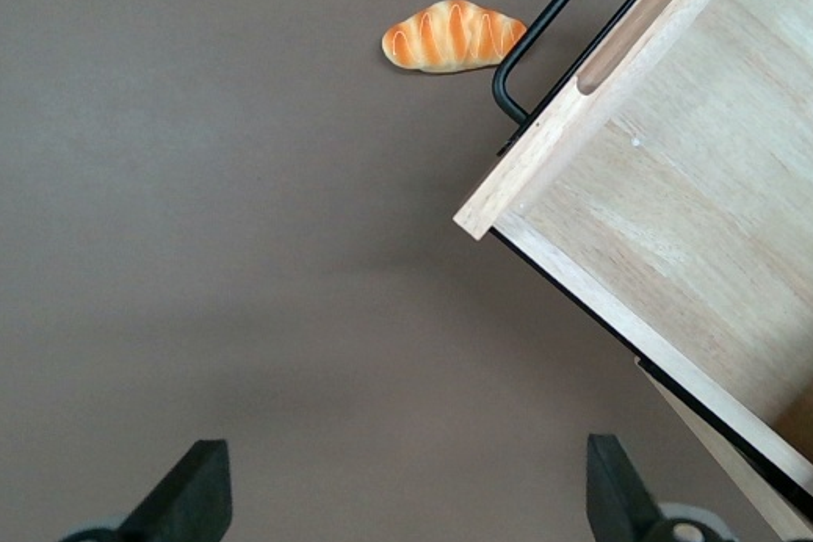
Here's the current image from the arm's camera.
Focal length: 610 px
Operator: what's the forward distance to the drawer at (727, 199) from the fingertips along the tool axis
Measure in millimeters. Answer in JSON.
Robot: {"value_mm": 221}
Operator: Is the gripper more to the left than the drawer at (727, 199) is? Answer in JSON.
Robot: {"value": true}
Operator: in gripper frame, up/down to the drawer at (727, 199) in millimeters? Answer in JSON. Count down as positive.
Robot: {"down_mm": -31}
